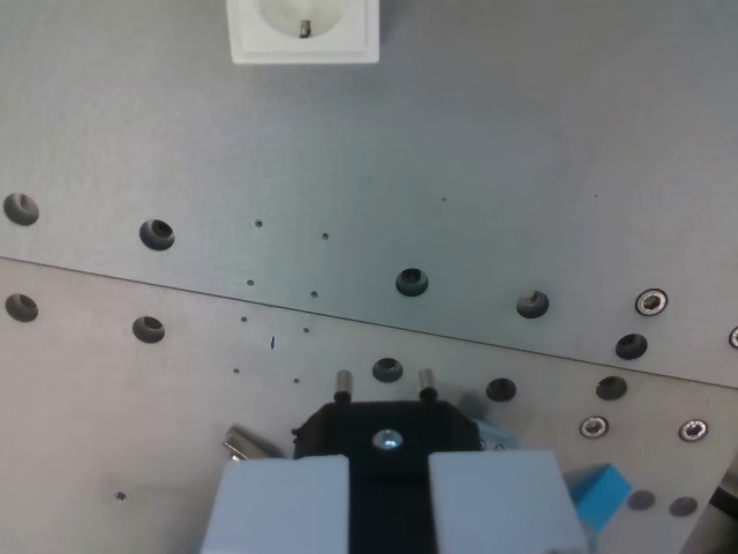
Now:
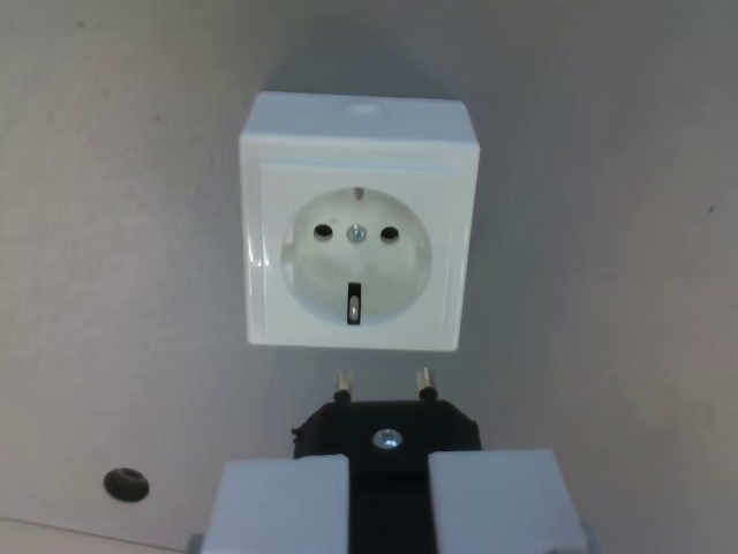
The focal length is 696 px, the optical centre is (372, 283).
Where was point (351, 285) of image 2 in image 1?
[302, 21]
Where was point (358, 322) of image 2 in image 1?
[307, 35]
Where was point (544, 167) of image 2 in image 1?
out of view
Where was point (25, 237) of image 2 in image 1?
[75, 22]
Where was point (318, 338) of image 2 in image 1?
[281, 51]
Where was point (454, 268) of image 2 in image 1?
out of view
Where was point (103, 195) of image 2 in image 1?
out of view
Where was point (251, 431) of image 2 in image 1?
[247, 182]
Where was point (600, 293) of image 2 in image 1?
[495, 48]
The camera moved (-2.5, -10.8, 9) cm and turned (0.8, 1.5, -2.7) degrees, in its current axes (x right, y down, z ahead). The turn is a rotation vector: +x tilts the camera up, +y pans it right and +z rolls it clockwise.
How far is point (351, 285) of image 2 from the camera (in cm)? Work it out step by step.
In image 1: (302, 21)
Lens distortion: small
Corrected for the turn = (302, 21) rotated by (-0.8, -1.5, 2.7) degrees = (296, 28)
Shift in y = 28 - 285 = -257 px
Pixels from centre = 28 - 283 = -255 px
Depth = (focal length · move down - pixels from centre · move ahead) / shift = (696 · (-10.8) - (-255) · 9) / (-257) = (-7516.8 - (-2295)) / (-257) = -5221.8 / (-257) = 20.3 cm
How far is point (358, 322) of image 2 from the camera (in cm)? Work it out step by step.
In image 1: (307, 35)
Lens distortion: small
Corrected for the turn = (307, 35) rotated by (-0.8, -1.5, 2.7) degrees = (300, 42)
Shift in y = 42 - 322 = -280 px
Pixels from centre = 42 - 283 = -241 px
Depth = (focal length · move down - pixels from centre · move ahead) / shift = (696 · (-10.8) - (-241) · 9) / (-280) = (-7516.8 - (-2169)) / (-280) = -5347.8 / (-280) = 19.1 cm
